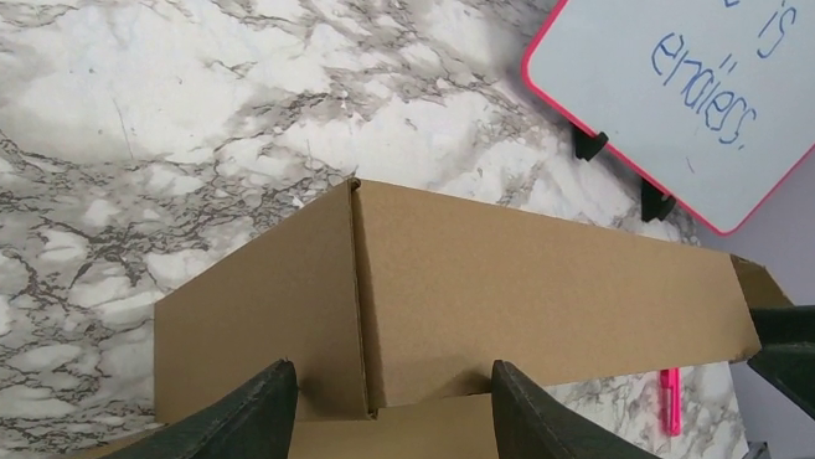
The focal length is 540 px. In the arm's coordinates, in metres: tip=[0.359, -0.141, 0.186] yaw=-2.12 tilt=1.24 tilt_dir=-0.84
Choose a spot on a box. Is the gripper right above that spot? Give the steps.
Box: pixel (403, 285)
Spot straight below the gripper: (392, 371)
Offset right in the image ≈ -0.007 m (measured in the arm's xy plane; from this camera angle, the point appears right of the landing spot)
Offset up in the image ≈ 0.021 m
Image right, in the arm's axes = (cos(yaw), sin(yaw)) = (cos(-2.12), sin(-2.12)) = (-0.522, -0.853)
Image up, in the arm's axes = (-sin(yaw), cos(yaw)) = (0.853, -0.522)
Move = offset right · image right + offset up · image up = -0.007 · (-0.522, -0.853) + 0.021 · (0.853, -0.522) = (0.022, -0.005) m
Target = tip + move = (0.359, -0.141) + (0.022, -0.005) = (0.381, -0.146) m
Distance to move = √(0.022² + (-0.005)²) = 0.023 m
Lined up (within 0.02 m)? 0.023 ≥ 0.02, so no
